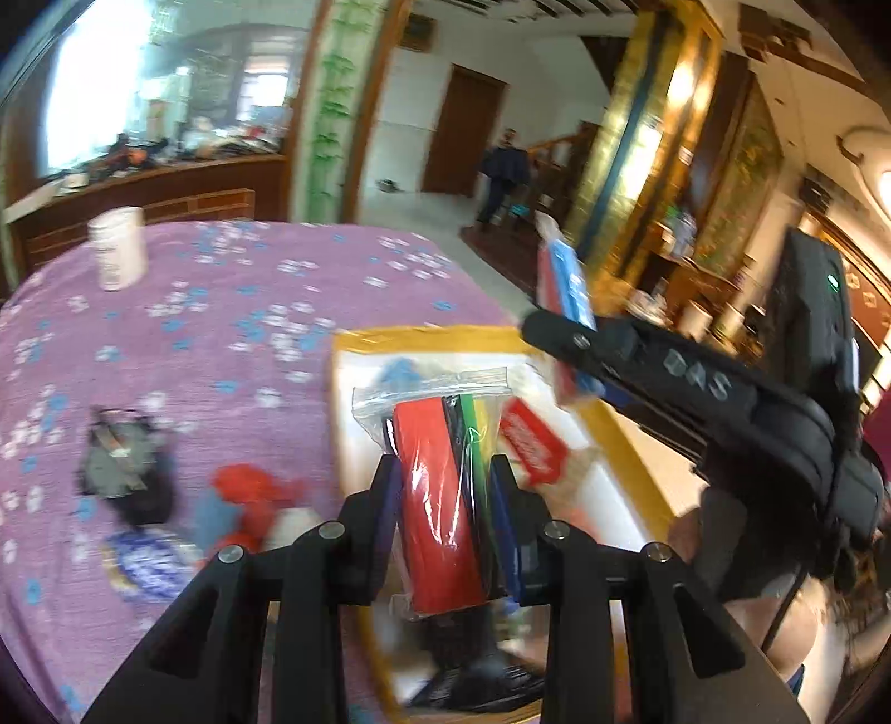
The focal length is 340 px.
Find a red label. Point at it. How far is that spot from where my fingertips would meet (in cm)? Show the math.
Where the fingertips would meet: at (443, 464), depth ≈ 13.1 cm
Red label: at (543, 453), depth ≈ 23.8 cm
Ahead = object depth - fingertip depth = 23.8 - 13.1 = 10.7 cm
Right of the fingertips ≈ 7.2 cm
Down from the fingertips ≈ 2.2 cm
Total distance = √(ahead² + right² + down²) = √(10.7² + 7.2² + 2.2²) = 13.1 cm
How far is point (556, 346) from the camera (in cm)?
14.0
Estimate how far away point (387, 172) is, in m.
3.99
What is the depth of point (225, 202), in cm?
84.8
